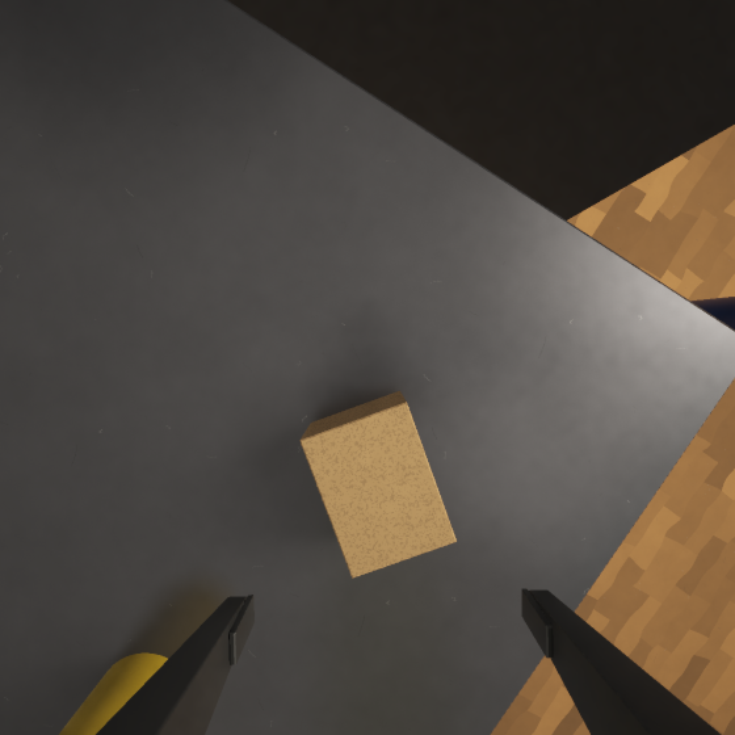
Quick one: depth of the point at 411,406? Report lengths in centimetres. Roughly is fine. About 30 centimetres.
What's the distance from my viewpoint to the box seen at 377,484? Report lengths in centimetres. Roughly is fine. I'd say 25 centimetres.
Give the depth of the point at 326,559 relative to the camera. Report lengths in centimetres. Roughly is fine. Maybe 31 centimetres.
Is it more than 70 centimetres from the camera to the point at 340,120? no
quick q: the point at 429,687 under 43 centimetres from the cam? yes
